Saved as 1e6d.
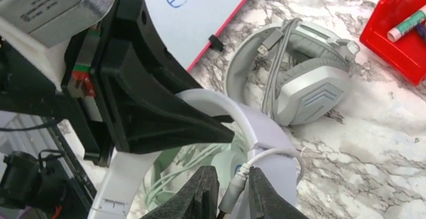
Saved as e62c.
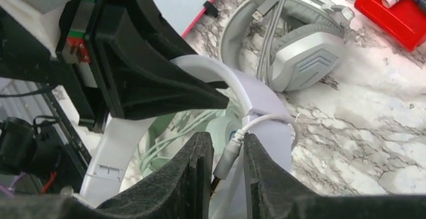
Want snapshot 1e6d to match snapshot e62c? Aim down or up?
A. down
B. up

A. down

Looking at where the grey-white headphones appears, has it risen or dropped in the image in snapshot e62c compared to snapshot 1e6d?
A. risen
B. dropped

A. risen

